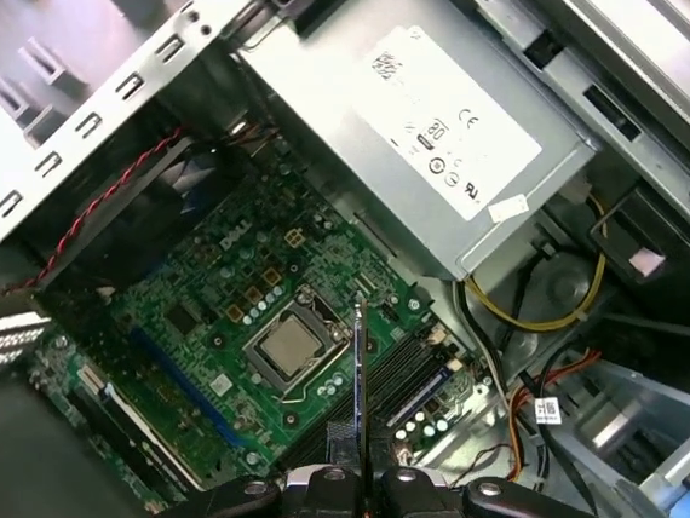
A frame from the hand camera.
What's the z-distance of the point at (102, 489) from the camera? Use cm. Round it.
around 32 cm

Distance from camera to the point at (114, 496): does it exceed 15 cm? Return a boolean.
true

How far is the point at (360, 508) from where the picture was taken? Use cm. Round it.
around 10 cm

Would the point at (628, 29) be farther from the viewpoint than the point at (153, 495)? Return a boolean.
false

